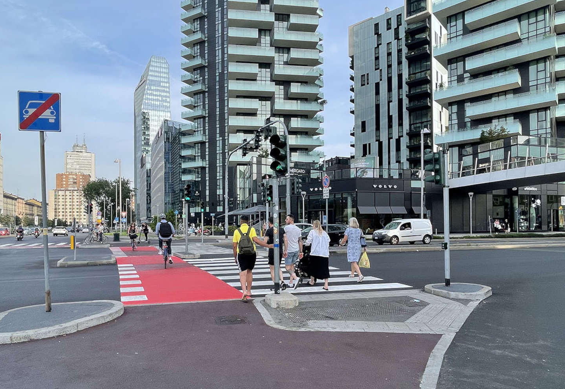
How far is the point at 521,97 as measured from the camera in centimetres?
4606

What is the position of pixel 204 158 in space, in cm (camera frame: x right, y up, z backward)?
(-1326, 603, -7214)

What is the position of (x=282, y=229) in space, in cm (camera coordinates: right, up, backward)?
(-1, -87, -1053)

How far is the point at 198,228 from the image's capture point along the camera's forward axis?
184 ft

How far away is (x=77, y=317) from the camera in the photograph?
688 centimetres

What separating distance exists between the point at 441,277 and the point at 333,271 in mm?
3463

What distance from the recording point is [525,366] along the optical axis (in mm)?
5240

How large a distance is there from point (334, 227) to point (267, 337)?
2065cm

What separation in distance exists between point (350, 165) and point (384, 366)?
135 feet

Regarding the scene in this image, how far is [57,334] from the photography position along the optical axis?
20.6 feet

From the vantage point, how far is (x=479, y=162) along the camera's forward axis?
130 ft

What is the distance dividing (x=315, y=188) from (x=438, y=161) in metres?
34.2

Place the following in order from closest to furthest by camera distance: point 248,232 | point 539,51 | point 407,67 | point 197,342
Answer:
point 197,342, point 248,232, point 539,51, point 407,67

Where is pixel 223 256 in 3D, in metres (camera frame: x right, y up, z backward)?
(-2.84, -2.94, -20.32)

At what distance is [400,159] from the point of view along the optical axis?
68.4 metres

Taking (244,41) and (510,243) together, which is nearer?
(510,243)

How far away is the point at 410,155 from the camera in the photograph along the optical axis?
66153 mm

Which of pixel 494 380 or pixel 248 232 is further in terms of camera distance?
pixel 248 232

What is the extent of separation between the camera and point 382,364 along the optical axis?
5.23 meters

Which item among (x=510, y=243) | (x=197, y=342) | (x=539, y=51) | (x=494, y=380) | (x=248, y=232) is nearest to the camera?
(x=494, y=380)

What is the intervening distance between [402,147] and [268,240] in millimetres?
61224

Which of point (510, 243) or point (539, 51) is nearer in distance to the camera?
point (510, 243)

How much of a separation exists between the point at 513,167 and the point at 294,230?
31505 millimetres
